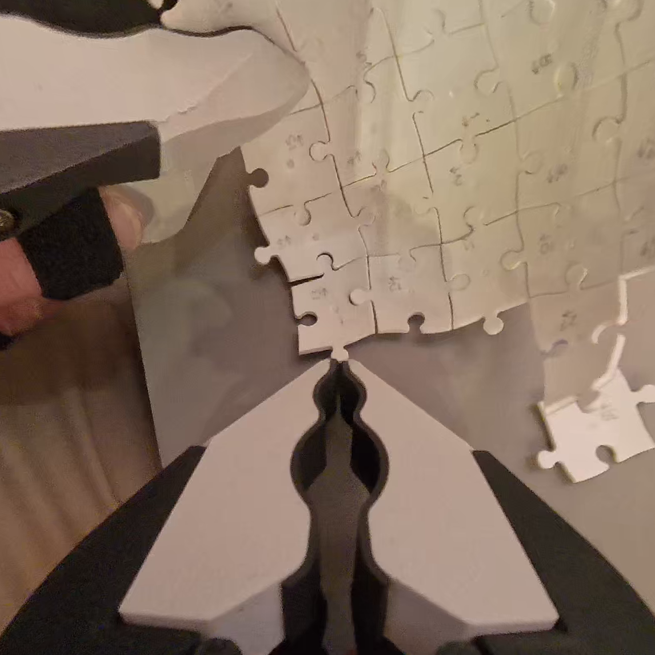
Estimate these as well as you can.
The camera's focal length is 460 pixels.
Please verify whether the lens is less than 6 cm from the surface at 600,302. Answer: no
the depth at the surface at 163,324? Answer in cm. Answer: 16.5 cm
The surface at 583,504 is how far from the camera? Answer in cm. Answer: 13.0 cm
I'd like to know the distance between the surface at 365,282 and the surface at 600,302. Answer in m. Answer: 0.070 m
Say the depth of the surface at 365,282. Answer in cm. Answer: 15.7 cm
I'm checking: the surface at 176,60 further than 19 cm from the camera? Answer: no
